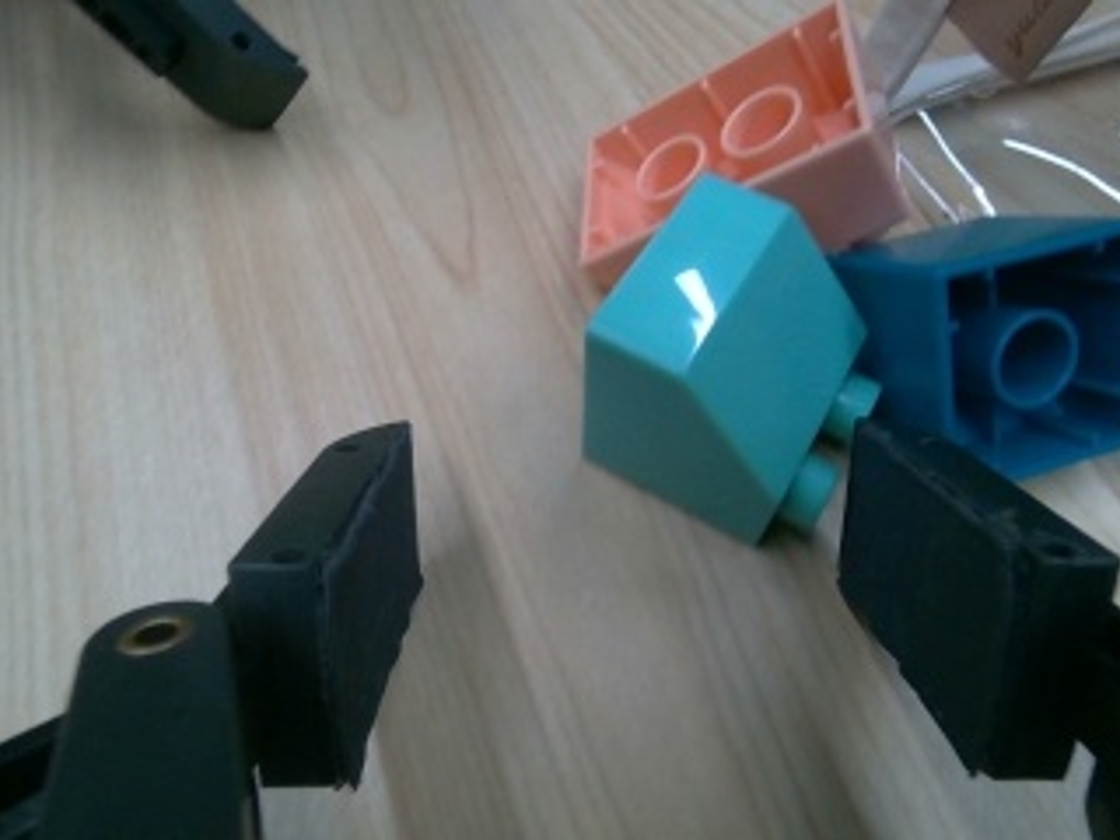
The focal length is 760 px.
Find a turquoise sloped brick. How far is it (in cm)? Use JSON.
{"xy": [708, 351], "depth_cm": 8.7}
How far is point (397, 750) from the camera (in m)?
0.094
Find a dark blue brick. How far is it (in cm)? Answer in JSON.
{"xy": [1016, 344], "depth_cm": 10.7}
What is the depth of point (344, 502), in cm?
7.3
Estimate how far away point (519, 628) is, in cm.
10.2
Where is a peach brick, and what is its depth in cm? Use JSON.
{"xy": [733, 148], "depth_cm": 11.5}
